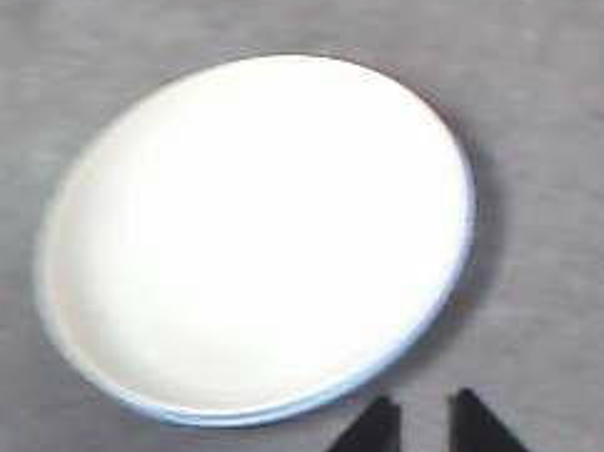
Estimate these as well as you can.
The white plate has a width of 20.2 cm.
